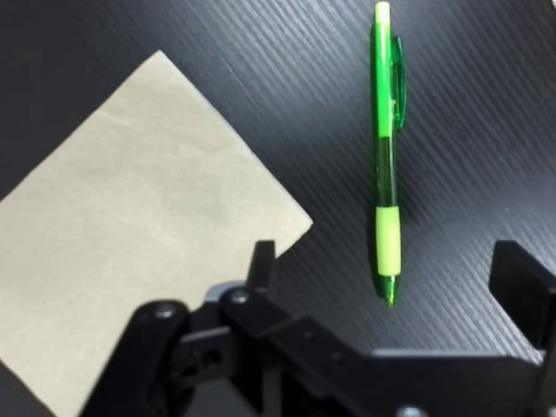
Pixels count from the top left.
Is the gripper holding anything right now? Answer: No, the gripper's jaws are open and nothing is held between them.
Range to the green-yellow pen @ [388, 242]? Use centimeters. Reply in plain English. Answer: The range from the camera to the green-yellow pen @ [388, 242] is 18.9 centimeters.
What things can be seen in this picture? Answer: A pen, a sheet of tan paper or napkin, a dark ridged surface and parts of a black gripper are in view.
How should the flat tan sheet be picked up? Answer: Pinch it gently by a corner or edge and lift slowly so that it doesn't tear or crumple.
